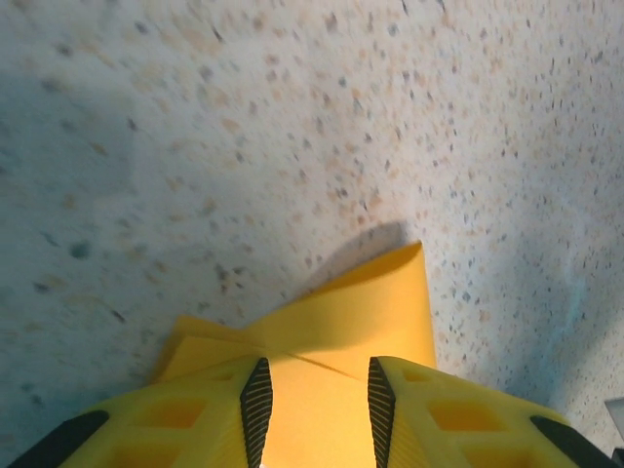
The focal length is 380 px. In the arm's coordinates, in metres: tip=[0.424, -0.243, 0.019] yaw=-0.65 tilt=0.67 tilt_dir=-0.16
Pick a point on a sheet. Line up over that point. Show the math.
Sheet: pixel (341, 321)
Going straight down, the gripper lands at: (299, 359)
Error right in the image: about 0.013 m
Error up in the image: about 0.008 m
Image right, in the arm's axes = (cos(yaw), sin(yaw)) = (cos(-0.65), sin(-0.65)) = (0.796, -0.605)
Image up, in the arm's axes = (-sin(yaw), cos(yaw)) = (0.605, 0.796)
Move = error right * image right + error up * image up = 0.013 * (0.796, -0.605) + 0.008 * (0.605, 0.796) = (0.015, -0.001) m
Target = tip + move = (0.424, -0.243) + (0.015, -0.001) = (0.439, -0.244) m
Distance to move = sqrt(0.015^2 + (-0.001)^2) = 0.015 m
Lined up before the move (within 0.02 m)? 0.015 < 0.02, so yes
